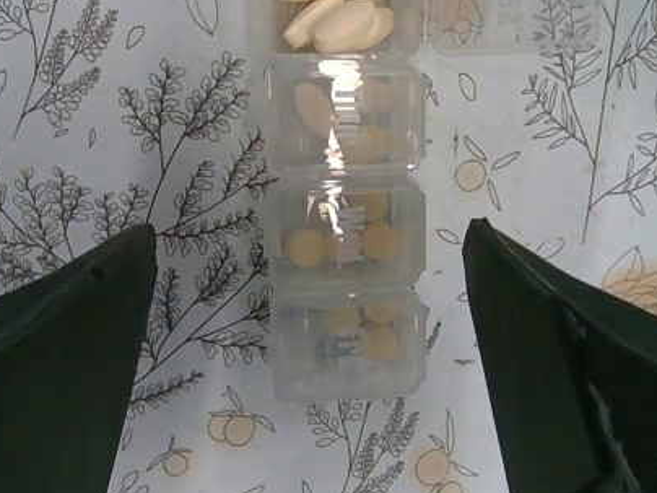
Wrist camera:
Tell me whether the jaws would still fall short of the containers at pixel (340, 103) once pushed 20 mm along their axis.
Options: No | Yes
Yes

